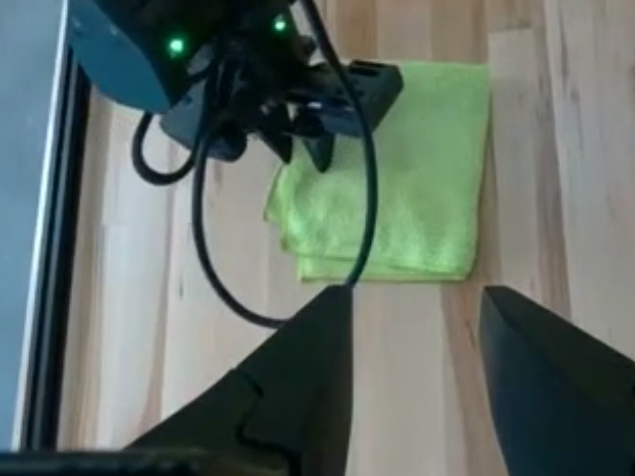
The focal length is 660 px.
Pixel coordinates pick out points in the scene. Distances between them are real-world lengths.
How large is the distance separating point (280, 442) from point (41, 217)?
23.52 inches

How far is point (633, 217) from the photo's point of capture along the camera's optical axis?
0.434m

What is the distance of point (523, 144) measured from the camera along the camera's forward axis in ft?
1.544

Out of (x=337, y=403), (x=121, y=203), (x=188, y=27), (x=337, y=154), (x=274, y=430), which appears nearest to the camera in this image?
(x=274, y=430)

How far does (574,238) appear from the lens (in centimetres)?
44.6

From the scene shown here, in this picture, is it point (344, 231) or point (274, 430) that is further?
point (344, 231)

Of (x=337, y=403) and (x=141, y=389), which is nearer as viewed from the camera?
(x=337, y=403)

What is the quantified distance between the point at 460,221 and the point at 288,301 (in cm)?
14.4

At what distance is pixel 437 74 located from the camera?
0.503m

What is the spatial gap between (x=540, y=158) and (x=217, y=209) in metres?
0.259

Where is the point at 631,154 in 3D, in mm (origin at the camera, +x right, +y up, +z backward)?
(219, 58, -442)

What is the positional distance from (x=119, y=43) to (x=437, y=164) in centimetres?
25.8

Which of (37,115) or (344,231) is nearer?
(344,231)

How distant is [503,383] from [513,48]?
444mm

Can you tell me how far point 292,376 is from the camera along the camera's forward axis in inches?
2.89

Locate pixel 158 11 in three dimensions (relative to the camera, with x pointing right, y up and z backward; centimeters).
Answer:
(-7.4, 10.7, -31.2)

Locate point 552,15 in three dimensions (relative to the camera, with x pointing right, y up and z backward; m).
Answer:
(0.178, 0.168, -0.481)

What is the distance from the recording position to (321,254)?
20.08 inches

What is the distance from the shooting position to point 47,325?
58.0cm

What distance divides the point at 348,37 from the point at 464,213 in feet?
0.590

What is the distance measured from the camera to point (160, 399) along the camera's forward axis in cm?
53.6

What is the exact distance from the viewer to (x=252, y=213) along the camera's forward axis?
539 mm

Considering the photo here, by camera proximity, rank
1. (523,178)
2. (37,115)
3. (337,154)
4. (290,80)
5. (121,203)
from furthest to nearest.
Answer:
(37,115), (121,203), (337,154), (523,178), (290,80)
